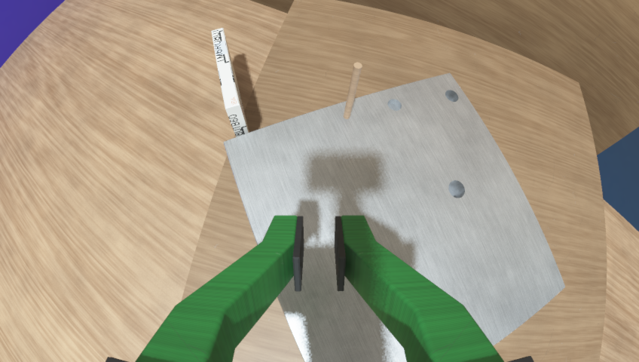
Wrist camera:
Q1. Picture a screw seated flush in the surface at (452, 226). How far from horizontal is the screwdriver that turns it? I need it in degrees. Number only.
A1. 90

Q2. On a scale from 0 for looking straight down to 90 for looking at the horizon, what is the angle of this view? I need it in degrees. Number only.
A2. 21

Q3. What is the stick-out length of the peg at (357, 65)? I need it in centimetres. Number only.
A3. 6

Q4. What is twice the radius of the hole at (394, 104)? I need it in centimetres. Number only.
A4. 1

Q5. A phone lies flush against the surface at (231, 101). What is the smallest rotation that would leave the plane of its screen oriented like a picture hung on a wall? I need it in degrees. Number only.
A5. 88

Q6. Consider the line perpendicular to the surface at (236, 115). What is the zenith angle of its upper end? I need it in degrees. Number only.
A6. 90

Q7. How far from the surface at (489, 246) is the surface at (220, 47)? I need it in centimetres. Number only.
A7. 24

